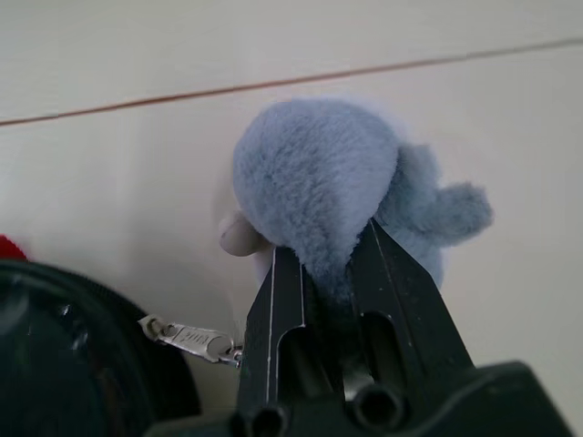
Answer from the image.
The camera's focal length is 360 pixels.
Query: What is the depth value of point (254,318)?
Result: 66 mm
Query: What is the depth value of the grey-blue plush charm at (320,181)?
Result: 73 mm
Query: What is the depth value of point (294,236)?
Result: 74 mm
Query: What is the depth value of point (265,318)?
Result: 66 mm
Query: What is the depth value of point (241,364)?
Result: 61 mm
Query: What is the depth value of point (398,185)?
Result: 88 mm
